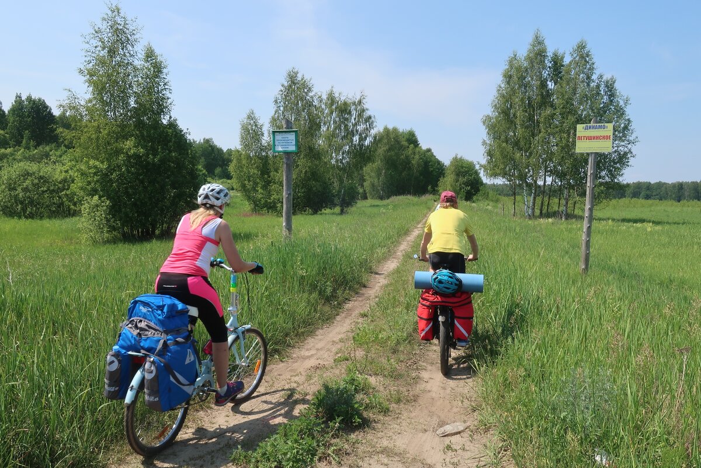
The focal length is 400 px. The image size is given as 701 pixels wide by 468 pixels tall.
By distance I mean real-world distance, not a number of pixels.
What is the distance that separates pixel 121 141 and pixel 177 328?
16575mm

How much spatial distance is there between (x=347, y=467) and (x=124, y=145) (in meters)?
17.1

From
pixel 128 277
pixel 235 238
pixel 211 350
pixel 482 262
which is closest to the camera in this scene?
pixel 211 350

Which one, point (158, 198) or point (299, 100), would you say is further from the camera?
point (299, 100)

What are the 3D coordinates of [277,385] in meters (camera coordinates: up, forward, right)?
(-1.58, 4.15, -0.76)

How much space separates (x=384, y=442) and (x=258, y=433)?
102cm

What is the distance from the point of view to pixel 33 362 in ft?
9.56

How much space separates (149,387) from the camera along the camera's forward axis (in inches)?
101

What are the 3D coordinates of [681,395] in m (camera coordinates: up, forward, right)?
(-1.05, 2.58, 2.14)

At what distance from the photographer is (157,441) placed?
300cm

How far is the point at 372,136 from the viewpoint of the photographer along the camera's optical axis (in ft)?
146

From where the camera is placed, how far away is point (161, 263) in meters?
8.61

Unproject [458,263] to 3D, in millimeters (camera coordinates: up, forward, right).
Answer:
(-353, 4723, 1284)

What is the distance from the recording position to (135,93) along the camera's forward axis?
54.9ft

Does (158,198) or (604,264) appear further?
(158,198)

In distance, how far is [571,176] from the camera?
3084 cm

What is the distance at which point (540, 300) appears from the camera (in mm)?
4949

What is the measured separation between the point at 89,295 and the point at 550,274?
663cm

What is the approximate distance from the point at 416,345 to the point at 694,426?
10.1 ft

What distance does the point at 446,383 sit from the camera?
4191mm

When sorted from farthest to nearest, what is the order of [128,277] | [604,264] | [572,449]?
[604,264]
[128,277]
[572,449]

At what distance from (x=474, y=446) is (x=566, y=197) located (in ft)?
112

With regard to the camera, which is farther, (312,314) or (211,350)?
(312,314)
